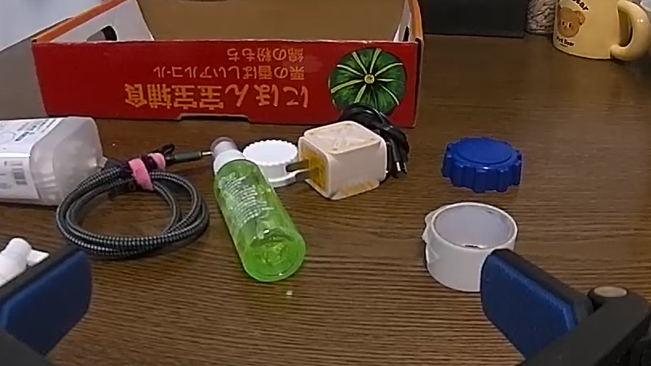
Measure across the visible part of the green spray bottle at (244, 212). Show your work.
Physical size: about 3.1 cm
Endpoints: (225, 224), (275, 194)
Size in the image = sqrt((275 - 225)^2 + (224 - 194)^2) = 58 px
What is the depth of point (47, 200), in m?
0.351
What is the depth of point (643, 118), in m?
0.459
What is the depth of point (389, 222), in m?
0.339
